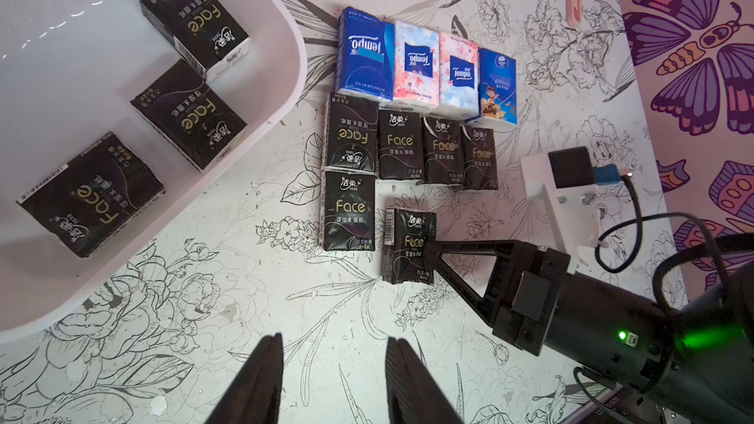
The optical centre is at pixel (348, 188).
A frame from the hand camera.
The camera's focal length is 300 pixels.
hey, could you tell me where the touched packet is compared to the gripper's fingertips? i'd like x, y, z in inches, with the camera's axes being x right, y down, z forward.
(2.5, -0.1, 6.7)
Please determine the vector pointing from the gripper's fingertips to the pocket tissues, with components in inches along the camera axes (x right, y down, z forward).
(2.3, -3.4, 7.0)
